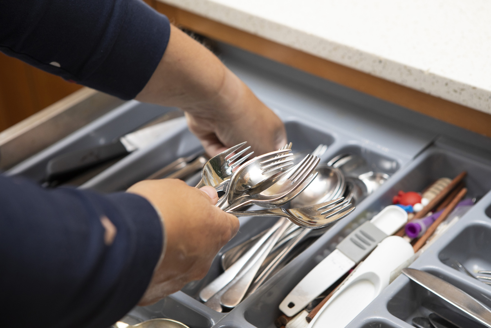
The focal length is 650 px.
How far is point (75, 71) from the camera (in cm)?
58.0
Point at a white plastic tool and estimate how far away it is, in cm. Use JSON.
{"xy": [344, 258], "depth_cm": 59.1}
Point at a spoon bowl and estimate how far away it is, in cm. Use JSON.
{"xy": [321, 187], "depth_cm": 66.0}
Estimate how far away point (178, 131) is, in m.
0.756
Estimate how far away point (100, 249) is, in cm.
39.9
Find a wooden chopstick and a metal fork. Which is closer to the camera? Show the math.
Wooden chopstick: pixel (435, 201), depth ≈ 64.7 cm
Metal fork: pixel (307, 213), depth ≈ 54.9 cm
Comparison: 54.9 < 64.7
Answer: metal fork
